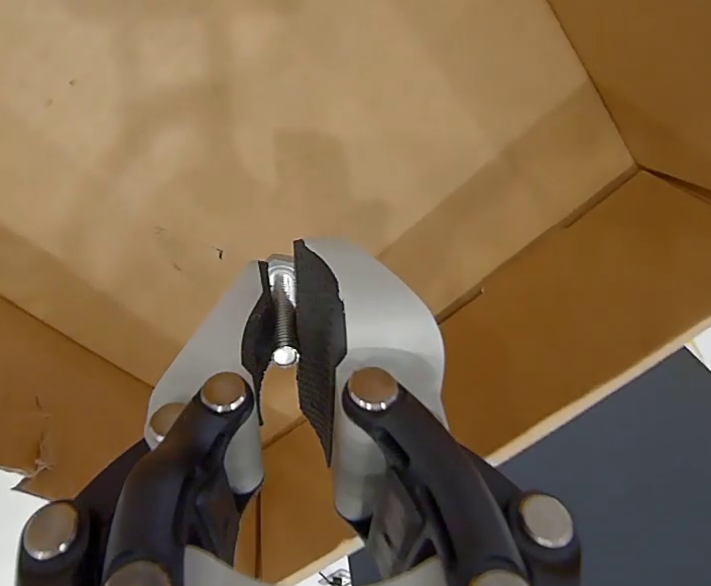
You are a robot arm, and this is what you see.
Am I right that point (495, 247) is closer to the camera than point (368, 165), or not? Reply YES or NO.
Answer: NO
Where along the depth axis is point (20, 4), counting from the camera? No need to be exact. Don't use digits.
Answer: One hundred twenty-three millimetres
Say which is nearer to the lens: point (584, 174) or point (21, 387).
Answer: Point (21, 387)
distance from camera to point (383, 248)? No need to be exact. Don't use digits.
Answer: One hundred eighty-four millimetres
